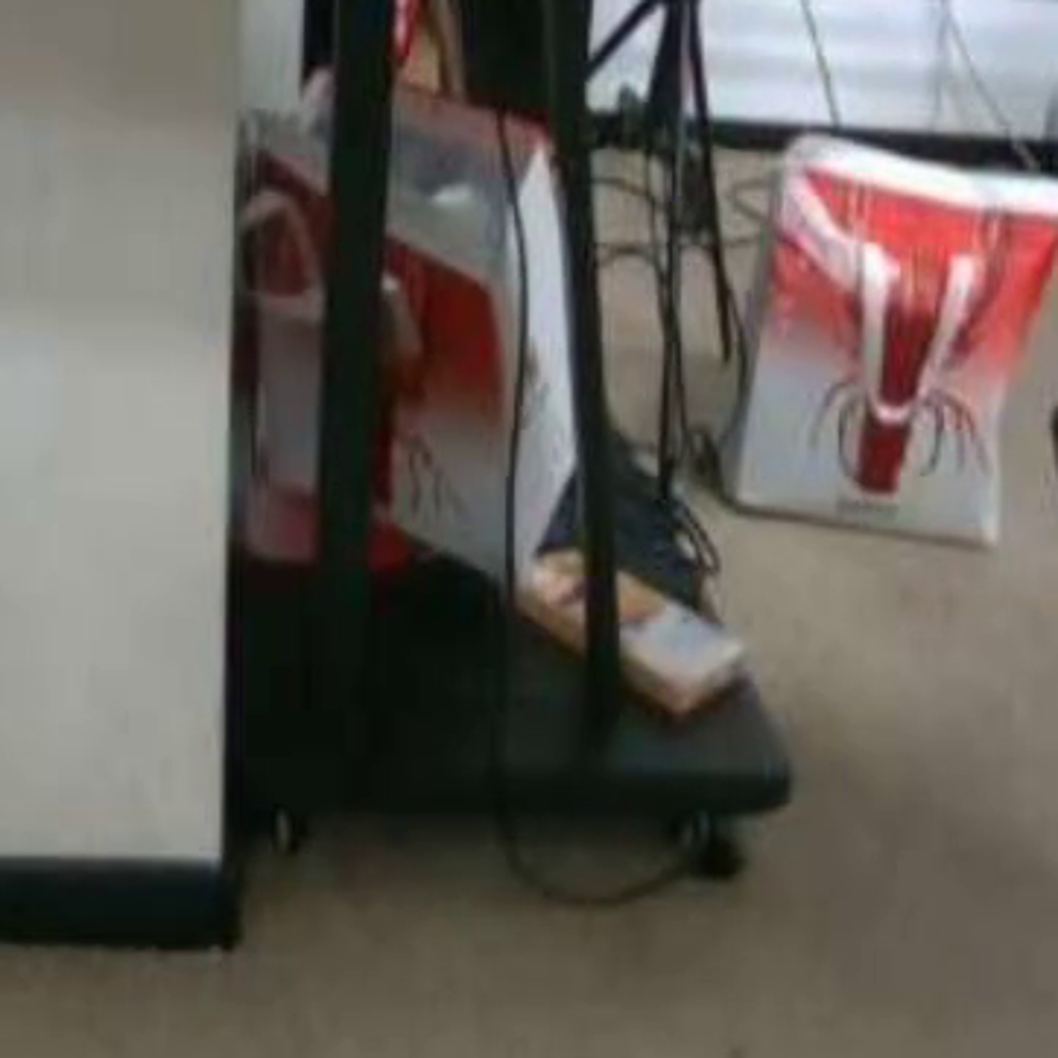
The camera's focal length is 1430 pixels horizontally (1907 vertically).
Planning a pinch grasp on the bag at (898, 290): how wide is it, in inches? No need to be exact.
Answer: about 11 in
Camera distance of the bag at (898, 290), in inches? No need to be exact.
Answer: about 57 in
